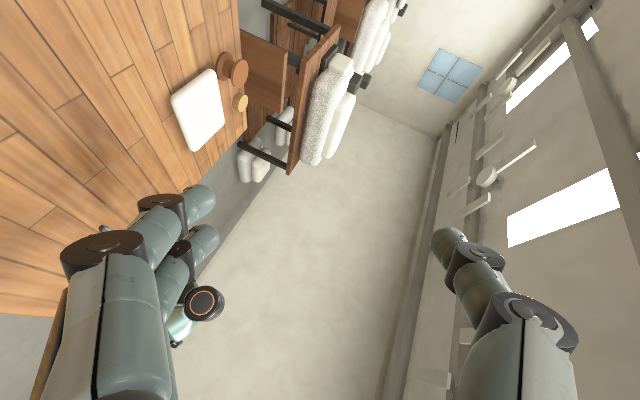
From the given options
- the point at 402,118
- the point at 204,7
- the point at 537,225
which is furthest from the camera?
the point at 402,118

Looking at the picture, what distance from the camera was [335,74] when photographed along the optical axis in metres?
2.00

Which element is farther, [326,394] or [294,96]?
[294,96]

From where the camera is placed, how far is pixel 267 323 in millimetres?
3247

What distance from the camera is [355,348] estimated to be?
3.31 meters

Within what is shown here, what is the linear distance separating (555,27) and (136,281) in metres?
4.70

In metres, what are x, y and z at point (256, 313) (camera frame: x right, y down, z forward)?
(-0.863, 1.543, 3.278)

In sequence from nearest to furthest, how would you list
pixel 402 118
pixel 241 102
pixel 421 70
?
pixel 241 102, pixel 421 70, pixel 402 118

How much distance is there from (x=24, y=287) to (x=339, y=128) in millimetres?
2096

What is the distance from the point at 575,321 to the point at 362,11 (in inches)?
121.33

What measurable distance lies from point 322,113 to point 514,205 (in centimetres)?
215.0

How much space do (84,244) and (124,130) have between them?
673 mm

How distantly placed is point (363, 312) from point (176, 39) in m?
3.75

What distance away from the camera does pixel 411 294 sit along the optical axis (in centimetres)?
335.2

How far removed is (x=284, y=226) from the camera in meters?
3.97

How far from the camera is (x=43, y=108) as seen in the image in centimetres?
41.6

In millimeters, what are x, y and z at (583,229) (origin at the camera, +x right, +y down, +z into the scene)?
(1874, 210, 1716)

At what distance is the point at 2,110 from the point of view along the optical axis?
371 millimetres

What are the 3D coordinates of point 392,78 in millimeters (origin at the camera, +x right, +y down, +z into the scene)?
(1539, -2580, 5122)

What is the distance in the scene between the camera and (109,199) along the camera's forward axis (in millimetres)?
624

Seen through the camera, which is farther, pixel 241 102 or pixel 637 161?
pixel 637 161

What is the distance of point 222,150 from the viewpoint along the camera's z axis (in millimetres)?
1044
